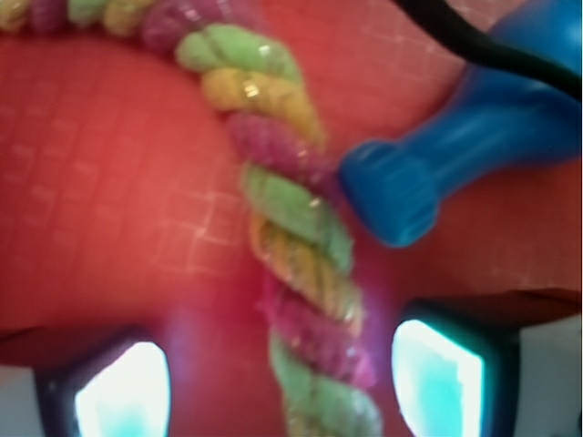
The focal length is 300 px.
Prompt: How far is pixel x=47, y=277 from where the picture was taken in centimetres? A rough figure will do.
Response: ~6 cm

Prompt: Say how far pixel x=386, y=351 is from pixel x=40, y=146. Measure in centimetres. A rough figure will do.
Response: ~9 cm

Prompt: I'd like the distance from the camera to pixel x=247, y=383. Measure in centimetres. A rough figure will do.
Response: ~7 cm

